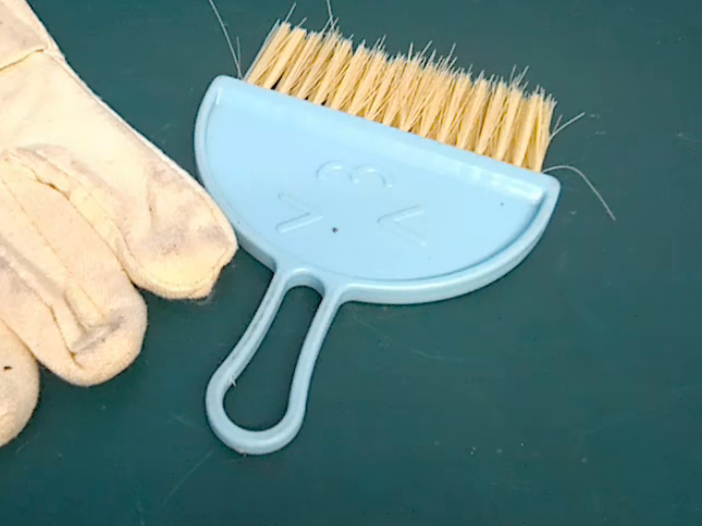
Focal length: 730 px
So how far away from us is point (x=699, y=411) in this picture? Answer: Maybe 0.215 m.
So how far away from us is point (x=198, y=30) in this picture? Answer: Maybe 0.281 m.
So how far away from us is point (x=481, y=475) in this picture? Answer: Maybe 0.195 m.
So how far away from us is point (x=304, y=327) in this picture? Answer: Maybe 0.213 m.
